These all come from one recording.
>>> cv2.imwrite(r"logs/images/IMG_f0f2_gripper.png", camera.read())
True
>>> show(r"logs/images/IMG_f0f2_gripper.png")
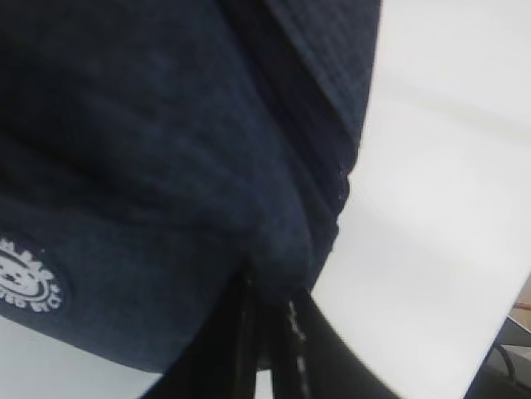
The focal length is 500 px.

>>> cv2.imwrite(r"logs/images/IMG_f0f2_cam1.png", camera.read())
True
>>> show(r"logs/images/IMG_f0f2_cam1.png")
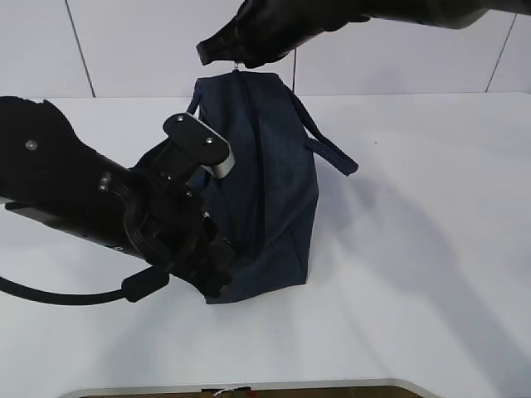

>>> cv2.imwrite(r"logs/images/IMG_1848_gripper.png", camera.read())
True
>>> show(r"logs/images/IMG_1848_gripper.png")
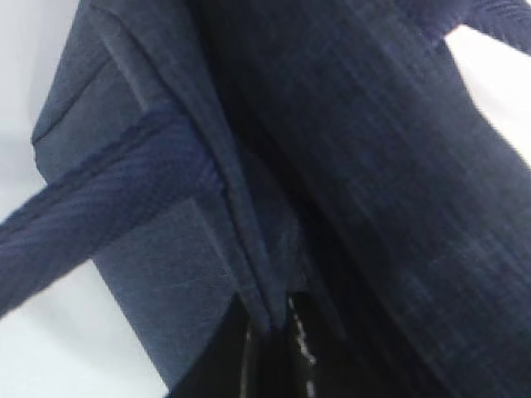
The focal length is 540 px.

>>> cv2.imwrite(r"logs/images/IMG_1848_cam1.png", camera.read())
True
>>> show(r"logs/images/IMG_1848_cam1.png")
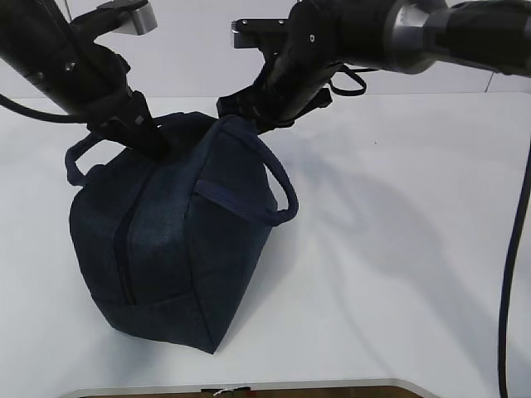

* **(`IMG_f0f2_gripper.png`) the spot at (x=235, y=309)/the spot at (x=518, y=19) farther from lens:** the spot at (x=518, y=19)
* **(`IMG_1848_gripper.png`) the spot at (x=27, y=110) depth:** 10.9 inches
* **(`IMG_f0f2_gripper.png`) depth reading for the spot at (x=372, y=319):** 8.7 inches
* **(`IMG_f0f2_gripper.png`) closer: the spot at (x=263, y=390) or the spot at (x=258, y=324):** the spot at (x=258, y=324)
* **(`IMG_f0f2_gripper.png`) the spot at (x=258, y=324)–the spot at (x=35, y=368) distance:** 5.8 inches
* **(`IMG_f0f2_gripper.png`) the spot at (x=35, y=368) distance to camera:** 8.2 inches
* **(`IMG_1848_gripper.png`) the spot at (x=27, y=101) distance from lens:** 10.9 inches
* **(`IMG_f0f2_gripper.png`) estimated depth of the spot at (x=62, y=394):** 8.2 inches
